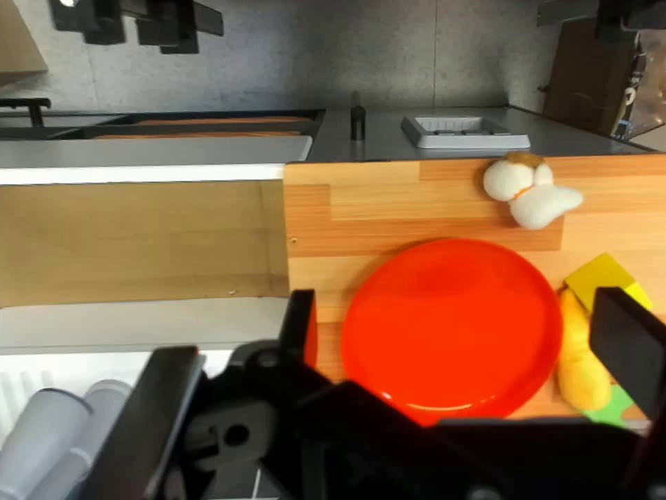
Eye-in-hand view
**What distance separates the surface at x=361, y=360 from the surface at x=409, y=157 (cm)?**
Best guess: 18.3 cm.

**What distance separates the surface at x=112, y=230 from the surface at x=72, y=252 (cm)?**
Best guess: 5.0 cm.

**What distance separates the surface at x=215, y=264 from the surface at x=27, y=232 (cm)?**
Best guess: 18.2 cm.

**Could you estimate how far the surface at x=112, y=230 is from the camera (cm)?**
Roughly 51.6 cm from the viewpoint.

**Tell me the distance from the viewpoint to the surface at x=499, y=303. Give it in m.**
The camera is 0.423 m from the surface at x=499, y=303.

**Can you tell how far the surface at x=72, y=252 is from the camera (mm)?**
528 mm.

